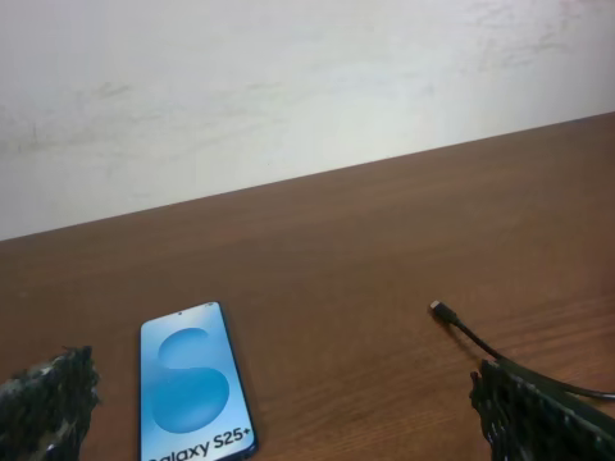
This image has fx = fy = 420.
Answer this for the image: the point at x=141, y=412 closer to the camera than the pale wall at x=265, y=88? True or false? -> true
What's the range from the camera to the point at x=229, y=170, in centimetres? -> The camera sees the point at x=229, y=170 at a depth of 62 cm.
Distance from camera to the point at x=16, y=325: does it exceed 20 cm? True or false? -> true
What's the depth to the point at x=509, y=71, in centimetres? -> The point at x=509, y=71 appears at a camera distance of 67 cm.
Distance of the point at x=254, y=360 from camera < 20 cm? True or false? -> false
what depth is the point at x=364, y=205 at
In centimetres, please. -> The estimated depth of the point at x=364, y=205 from the camera is 55 cm.
